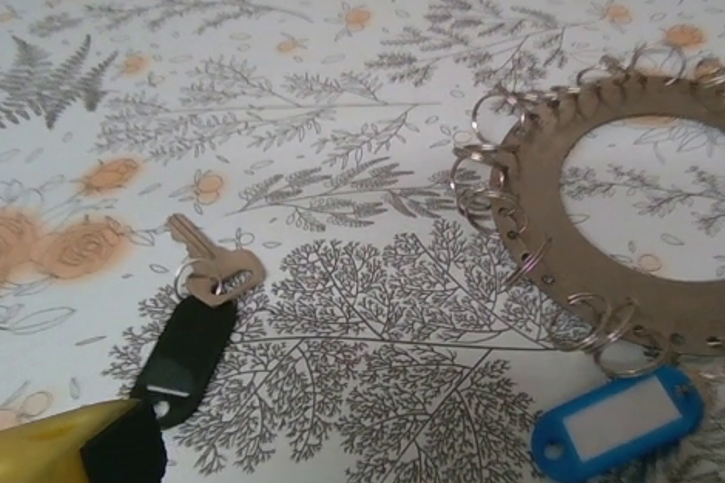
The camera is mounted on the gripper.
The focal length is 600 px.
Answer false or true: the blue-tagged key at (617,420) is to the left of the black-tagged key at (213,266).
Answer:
false
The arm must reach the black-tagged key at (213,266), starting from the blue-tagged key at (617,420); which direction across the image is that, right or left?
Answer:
left
